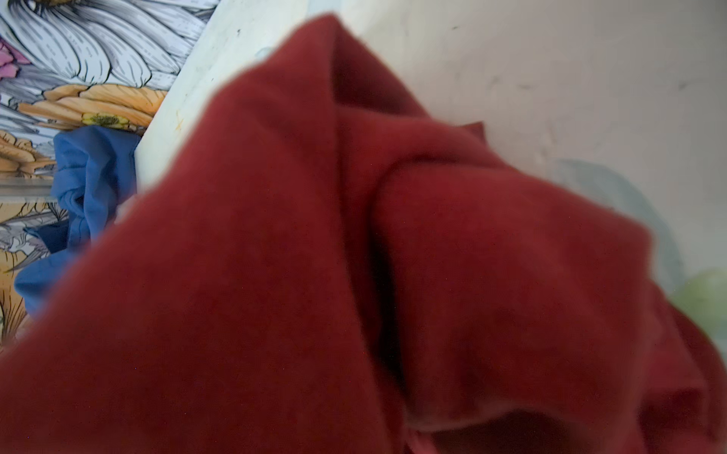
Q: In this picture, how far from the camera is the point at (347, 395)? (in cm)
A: 5.0 centimeters
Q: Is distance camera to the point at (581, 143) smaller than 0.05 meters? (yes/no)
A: no
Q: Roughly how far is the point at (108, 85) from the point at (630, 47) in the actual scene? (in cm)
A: 54.5 centimeters
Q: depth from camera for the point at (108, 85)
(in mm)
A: 362 millimeters
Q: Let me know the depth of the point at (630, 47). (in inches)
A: 3.7 inches
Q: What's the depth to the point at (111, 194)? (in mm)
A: 477 millimeters
